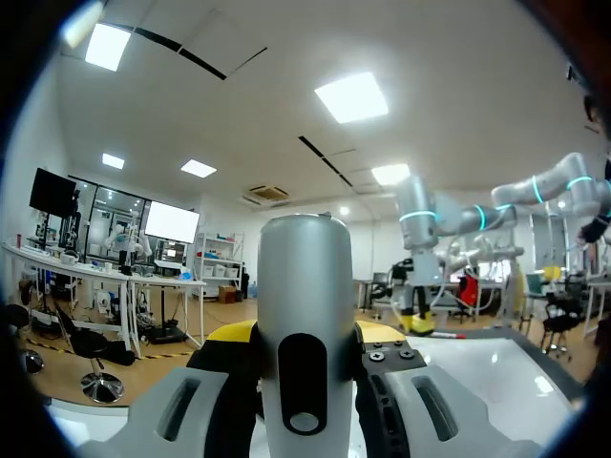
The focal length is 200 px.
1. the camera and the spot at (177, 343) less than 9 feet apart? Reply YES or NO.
YES
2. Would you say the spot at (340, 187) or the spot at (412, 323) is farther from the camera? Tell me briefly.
I think the spot at (340, 187).
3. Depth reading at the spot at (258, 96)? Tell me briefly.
Depth: 5.6 feet.
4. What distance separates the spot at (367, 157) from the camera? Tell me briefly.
I'd estimate 9.1 feet.
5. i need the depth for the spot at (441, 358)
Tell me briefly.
Around 1.2 feet.
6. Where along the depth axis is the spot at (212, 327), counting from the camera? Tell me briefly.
Depth: 7.9 feet.
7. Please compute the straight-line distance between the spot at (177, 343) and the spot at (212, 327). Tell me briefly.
I'd say 2.6 feet.
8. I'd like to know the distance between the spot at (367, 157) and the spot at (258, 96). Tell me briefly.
Straight line: 5.9 feet.
